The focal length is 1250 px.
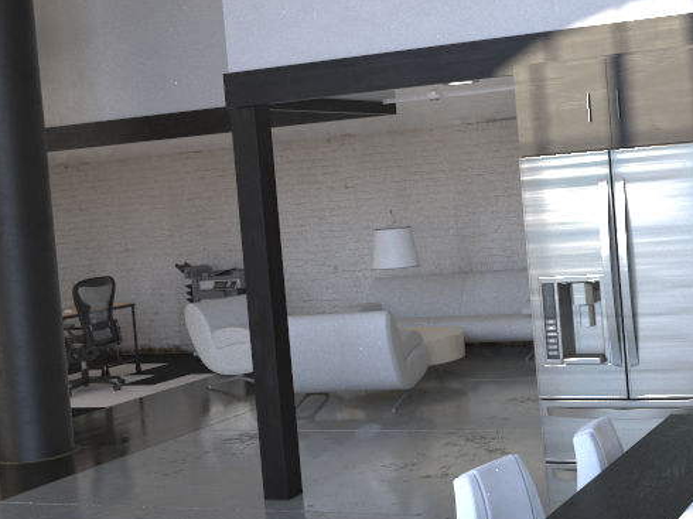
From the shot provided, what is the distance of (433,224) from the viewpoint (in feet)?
42.7

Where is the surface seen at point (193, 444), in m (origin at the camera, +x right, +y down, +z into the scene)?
(-1.07, 1.30, 9.03)

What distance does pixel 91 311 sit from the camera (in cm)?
1209

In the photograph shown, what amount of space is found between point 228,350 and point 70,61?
2.97m

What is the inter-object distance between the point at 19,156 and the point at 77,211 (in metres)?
6.31

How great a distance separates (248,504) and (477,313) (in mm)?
5643

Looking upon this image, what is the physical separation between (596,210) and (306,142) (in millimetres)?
8450

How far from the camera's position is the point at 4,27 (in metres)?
8.91

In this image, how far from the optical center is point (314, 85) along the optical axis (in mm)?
6762

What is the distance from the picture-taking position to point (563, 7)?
6080 mm

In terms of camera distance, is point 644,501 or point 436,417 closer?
point 644,501

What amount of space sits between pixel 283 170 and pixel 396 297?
2.06 meters

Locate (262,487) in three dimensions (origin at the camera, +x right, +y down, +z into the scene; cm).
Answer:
(-49, 133, 748)

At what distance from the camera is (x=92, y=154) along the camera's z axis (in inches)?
518

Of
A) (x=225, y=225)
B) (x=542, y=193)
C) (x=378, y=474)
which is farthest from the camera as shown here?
(x=225, y=225)

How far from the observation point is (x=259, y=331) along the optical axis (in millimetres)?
7082

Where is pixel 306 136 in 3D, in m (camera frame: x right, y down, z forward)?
(-0.40, -1.25, 12.76)

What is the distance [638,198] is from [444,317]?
22.4 ft

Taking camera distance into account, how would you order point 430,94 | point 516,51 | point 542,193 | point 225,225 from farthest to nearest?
point 225,225 > point 430,94 > point 516,51 > point 542,193

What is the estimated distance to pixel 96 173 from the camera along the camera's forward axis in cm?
1502

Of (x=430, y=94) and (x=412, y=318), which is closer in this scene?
(x=430, y=94)

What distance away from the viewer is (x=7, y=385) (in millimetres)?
9021

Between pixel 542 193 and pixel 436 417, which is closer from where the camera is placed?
pixel 542 193
